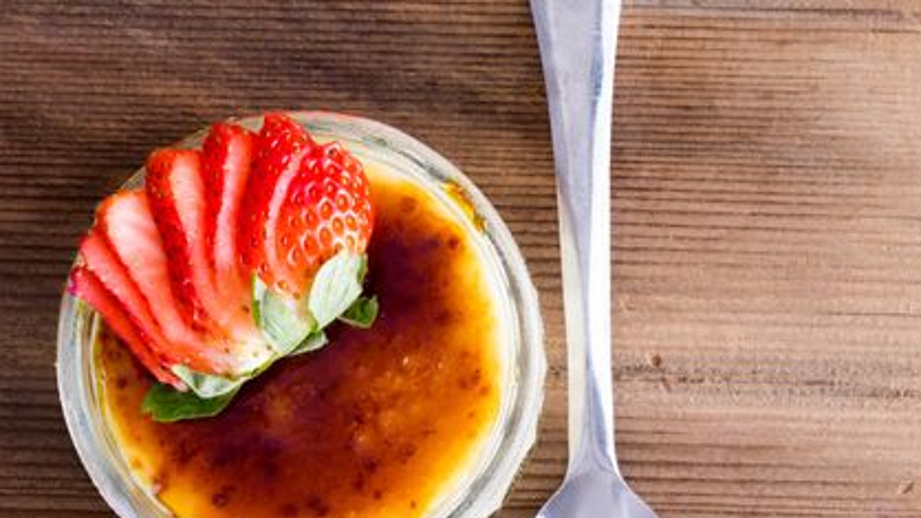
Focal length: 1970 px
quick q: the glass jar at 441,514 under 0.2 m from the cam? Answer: no
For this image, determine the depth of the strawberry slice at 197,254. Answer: Depth: 0.314 m.
